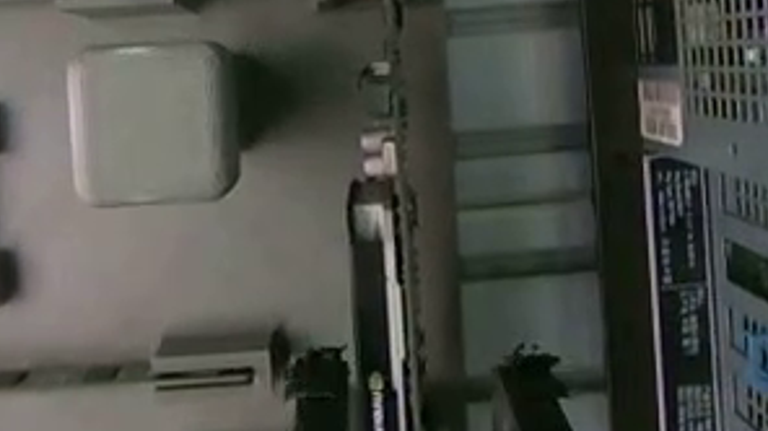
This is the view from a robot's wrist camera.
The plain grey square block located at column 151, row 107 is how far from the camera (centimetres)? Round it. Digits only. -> 18
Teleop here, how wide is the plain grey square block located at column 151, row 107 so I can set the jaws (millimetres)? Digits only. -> 29
